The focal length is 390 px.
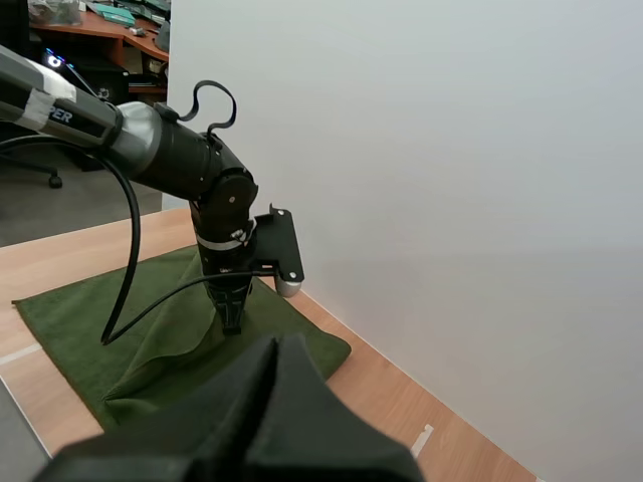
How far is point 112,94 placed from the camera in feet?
6.83

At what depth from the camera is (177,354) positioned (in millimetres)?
547

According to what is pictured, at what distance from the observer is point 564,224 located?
45.6 centimetres

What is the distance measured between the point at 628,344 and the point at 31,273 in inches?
32.34

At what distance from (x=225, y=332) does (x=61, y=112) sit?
0.888 ft

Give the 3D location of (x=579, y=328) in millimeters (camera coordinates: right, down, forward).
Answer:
(314, 105, 479)

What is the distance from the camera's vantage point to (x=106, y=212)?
76.76 inches

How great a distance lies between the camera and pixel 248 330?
0.63 m

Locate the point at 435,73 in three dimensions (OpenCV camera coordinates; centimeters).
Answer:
(14.0, -21.9, 49.6)

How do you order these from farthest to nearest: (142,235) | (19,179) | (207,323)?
(19,179) → (142,235) → (207,323)

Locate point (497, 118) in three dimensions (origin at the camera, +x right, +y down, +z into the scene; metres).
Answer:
(0.207, -0.151, 0.467)

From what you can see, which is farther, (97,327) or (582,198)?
(97,327)

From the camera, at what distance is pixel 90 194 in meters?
2.02

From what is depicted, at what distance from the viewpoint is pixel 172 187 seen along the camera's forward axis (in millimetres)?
358

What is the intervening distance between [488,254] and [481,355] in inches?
6.24

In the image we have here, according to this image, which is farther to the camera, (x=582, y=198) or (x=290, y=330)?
(x=290, y=330)

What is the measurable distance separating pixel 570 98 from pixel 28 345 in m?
0.71

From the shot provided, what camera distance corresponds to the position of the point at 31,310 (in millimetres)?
538

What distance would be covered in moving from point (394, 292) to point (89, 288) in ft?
1.57

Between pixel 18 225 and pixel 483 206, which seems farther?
pixel 18 225

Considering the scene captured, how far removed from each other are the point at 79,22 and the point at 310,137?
6.933 feet

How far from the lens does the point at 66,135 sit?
0.981ft

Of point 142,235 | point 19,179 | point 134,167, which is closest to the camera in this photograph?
point 134,167
